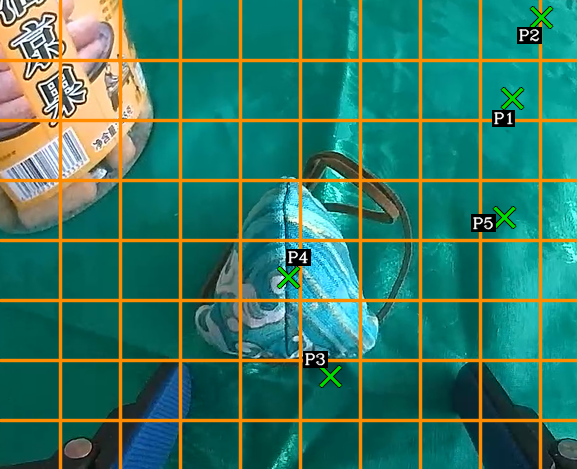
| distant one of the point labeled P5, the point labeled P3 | The point labeled P5. |
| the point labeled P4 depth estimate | 9 cm. |
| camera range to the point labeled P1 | 18 cm. |
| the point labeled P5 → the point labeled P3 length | 9 cm. |
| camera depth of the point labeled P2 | 24 cm. |
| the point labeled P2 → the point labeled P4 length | 31 cm. |
